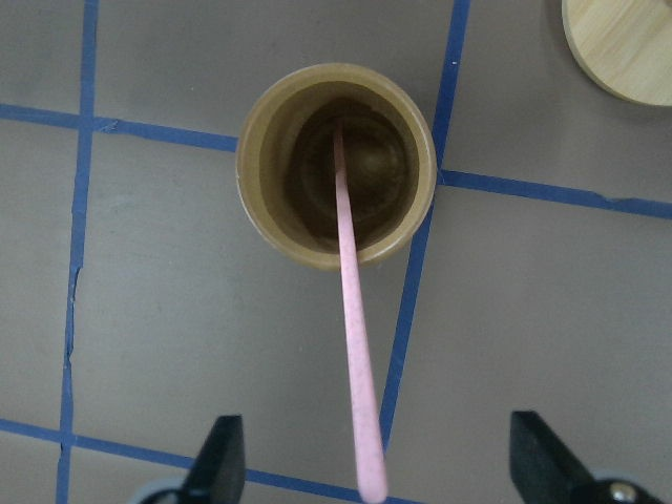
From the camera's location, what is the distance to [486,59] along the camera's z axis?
305 mm

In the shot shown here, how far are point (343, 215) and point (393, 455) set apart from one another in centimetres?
21.8

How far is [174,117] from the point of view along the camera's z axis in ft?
1.083

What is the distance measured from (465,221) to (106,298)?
26.1 cm

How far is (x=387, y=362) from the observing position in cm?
34.5

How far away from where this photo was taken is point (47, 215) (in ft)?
1.149

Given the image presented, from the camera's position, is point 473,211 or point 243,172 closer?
point 243,172

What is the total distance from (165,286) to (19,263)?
0.112 metres

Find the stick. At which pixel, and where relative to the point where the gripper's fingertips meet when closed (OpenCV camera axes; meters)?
[355,347], offset (-0.006, -0.026, 0.003)

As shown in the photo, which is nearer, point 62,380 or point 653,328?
point 653,328

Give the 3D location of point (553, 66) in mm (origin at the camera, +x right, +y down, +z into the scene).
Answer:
(134, -115, 302)

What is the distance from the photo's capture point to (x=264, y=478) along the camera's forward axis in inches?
14.52

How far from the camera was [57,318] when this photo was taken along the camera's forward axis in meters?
0.363

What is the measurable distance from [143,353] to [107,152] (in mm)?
146

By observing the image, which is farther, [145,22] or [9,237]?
[9,237]

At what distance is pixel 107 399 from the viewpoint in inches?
14.58

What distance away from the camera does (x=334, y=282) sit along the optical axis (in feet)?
1.112

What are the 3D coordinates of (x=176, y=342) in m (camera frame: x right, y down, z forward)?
(-0.118, 0.066, 0.357)
